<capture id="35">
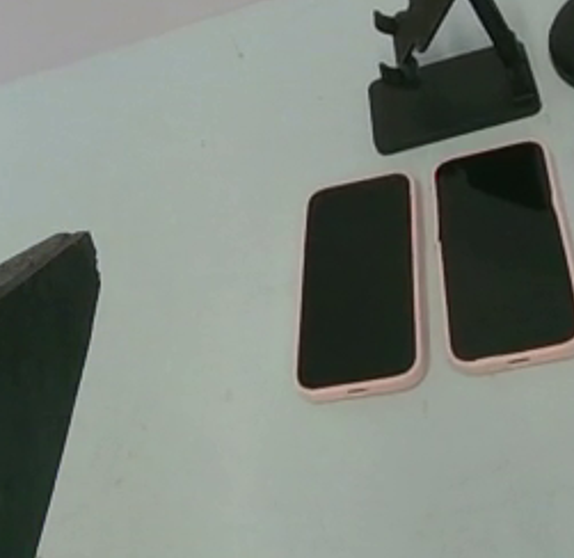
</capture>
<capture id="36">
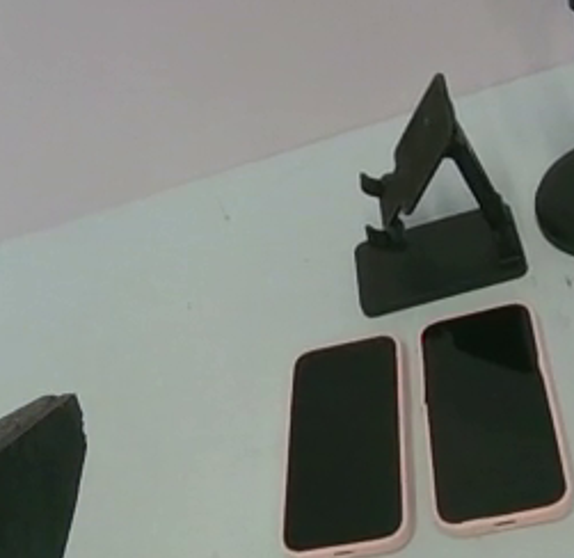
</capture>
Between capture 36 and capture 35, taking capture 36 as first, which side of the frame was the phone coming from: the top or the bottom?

the bottom

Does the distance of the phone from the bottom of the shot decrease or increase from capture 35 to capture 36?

decrease

